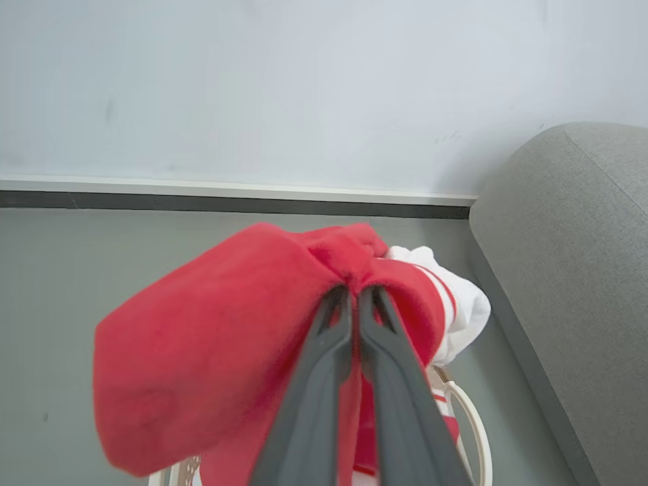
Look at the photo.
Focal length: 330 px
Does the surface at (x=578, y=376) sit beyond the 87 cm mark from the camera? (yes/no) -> No.
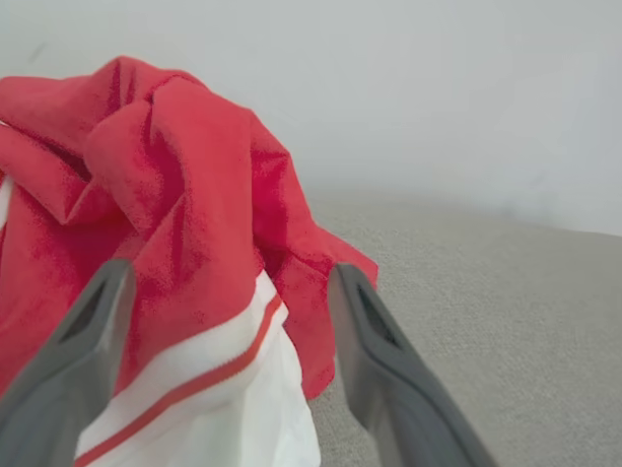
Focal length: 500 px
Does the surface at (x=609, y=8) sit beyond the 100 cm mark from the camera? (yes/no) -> No.
